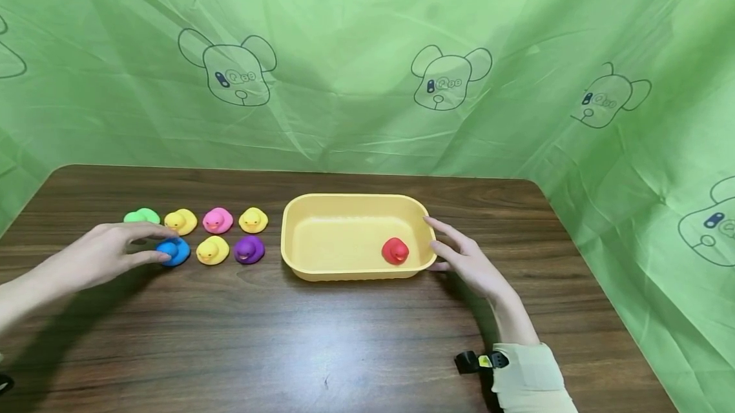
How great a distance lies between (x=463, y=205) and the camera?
630mm

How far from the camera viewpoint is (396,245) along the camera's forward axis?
1.640ft

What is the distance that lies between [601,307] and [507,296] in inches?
10.08

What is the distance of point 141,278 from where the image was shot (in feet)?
1.46

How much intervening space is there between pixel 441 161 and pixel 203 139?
0.46 m

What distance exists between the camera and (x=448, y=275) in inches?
20.40

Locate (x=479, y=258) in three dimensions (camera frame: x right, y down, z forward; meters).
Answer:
(0.165, 0.084, 0.441)

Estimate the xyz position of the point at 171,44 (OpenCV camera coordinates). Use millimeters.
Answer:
(-252, -231, 393)

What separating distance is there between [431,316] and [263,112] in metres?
0.45

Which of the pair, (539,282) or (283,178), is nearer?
(539,282)

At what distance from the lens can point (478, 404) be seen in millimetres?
399

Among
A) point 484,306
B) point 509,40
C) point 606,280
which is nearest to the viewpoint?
point 509,40

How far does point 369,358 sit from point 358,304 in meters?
0.08

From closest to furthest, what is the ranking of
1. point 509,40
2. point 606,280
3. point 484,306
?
1. point 509,40
2. point 484,306
3. point 606,280

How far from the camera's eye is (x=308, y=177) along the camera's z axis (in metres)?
0.63

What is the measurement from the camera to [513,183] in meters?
0.72

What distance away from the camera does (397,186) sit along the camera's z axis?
65.3 centimetres

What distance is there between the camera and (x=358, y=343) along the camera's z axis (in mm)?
426

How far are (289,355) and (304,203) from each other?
0.847 feet

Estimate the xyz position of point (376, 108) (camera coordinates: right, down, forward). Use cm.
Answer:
(1.4, -18.0, 50.4)

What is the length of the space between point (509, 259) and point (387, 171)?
31.1 cm

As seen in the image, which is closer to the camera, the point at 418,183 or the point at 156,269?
the point at 156,269

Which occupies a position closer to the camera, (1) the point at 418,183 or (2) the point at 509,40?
(2) the point at 509,40
